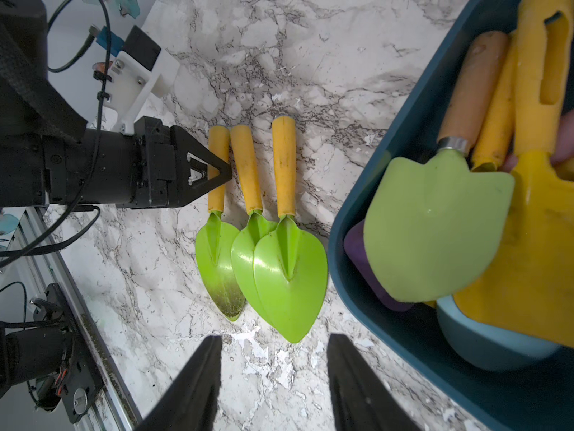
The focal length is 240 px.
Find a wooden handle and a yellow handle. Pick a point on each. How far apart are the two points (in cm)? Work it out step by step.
Wooden handle: at (485, 57), depth ≈ 16.7 cm
Yellow handle: at (241, 135), depth ≈ 27.0 cm
Difference across the image ≈ 18.1 cm
Depth difference = 27.0 − 16.7 = 10.3 cm
Distance = √(difference across the image² + depth difference²) = √(18.1² + 10.3²) = 20.8 cm
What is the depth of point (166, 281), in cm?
31.5
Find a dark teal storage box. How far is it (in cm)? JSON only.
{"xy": [509, 392], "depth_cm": 14.7}
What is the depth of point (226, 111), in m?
0.316
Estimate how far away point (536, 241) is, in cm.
13.4
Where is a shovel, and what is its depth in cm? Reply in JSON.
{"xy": [291, 271], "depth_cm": 22.0}
